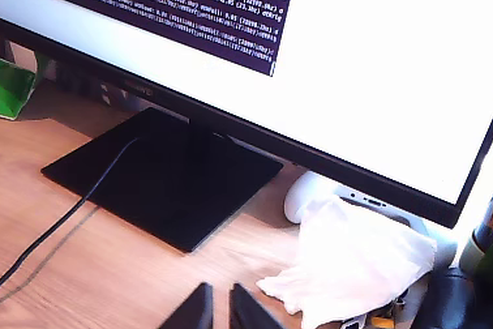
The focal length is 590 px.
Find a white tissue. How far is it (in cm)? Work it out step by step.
Position in the image: (360, 257)
Endpoints: (298, 239), (391, 300)
Size in pixels = √((391 − 298)² + (300 − 239)²) = 111 px
Physical size ≈ 8.8 cm
Depth = focal length × physical size / size in pixels = 590 × 8.8 / 111 = 46.8 cm
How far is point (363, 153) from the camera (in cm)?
43.3
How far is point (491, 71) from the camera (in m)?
0.368
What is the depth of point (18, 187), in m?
0.580
